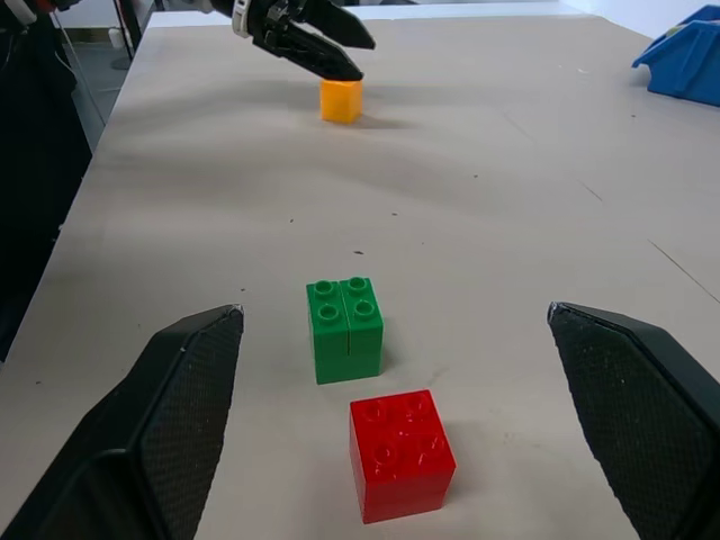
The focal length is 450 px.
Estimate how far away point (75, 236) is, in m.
0.28
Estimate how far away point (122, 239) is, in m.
0.28
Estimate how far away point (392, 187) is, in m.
0.33
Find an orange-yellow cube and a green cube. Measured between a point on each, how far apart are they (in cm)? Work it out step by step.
Orange-yellow cube: pixel (340, 98), depth: about 40.3 cm
Green cube: pixel (344, 329), depth: about 18.0 cm
Gap in the image plane: about 17.9 cm
Depth gap = 40.3 - 18.0 = 22.3 cm
Distance = sqrt(gap in the image plane^2 + depth gap^2) = sqrt(17.9^2 + 22.3^2) = 28.6 cm
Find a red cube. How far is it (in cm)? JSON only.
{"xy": [399, 452], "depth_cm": 13.8}
